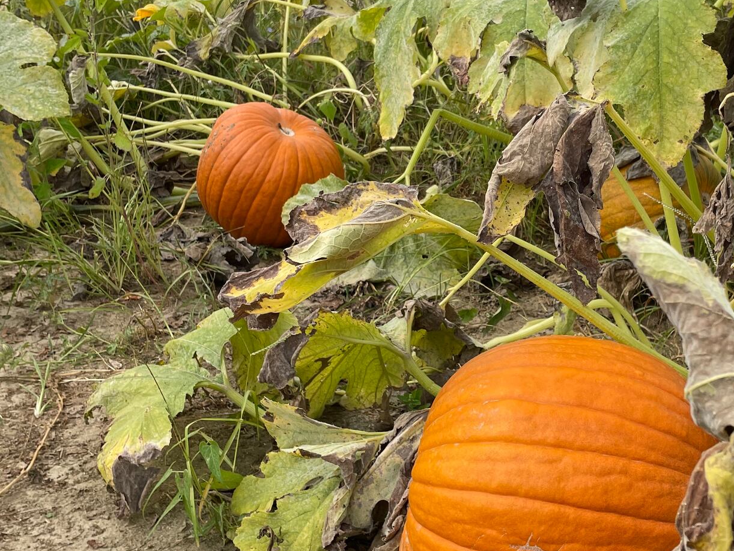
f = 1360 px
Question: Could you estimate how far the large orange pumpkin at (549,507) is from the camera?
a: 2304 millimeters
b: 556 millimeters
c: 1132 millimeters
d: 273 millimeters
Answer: c

